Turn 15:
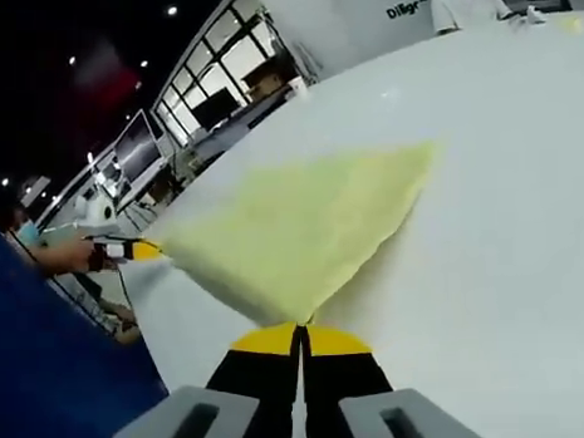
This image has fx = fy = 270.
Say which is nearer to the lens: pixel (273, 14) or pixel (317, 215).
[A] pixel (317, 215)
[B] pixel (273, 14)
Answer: A
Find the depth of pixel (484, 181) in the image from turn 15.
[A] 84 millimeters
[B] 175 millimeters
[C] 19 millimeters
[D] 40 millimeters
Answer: B
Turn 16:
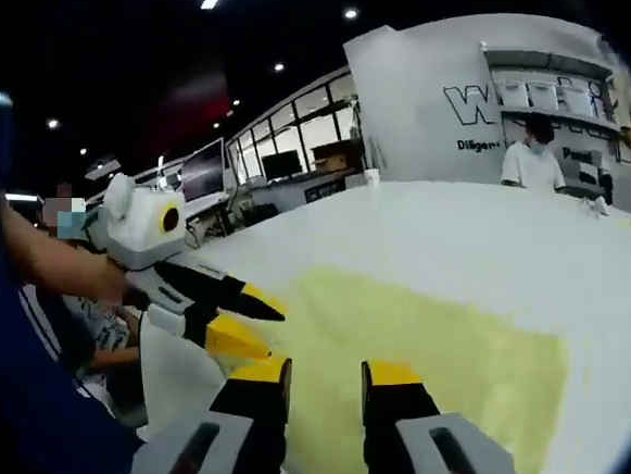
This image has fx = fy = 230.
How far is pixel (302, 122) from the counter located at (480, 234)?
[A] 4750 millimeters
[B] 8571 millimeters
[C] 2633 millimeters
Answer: A
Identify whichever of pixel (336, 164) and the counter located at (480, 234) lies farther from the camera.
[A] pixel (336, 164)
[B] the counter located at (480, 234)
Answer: A
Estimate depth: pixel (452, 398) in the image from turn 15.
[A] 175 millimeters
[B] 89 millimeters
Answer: B
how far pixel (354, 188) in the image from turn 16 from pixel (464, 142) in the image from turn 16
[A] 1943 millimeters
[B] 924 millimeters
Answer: A
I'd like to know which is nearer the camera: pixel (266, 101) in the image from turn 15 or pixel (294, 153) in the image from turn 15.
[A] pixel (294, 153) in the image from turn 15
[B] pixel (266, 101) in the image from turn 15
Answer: A
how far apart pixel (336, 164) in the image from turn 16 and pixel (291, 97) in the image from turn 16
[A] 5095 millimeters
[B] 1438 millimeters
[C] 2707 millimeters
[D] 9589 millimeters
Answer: C
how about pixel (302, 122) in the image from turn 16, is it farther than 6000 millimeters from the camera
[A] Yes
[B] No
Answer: B
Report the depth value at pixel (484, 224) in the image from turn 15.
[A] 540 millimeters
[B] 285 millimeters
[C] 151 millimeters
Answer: C
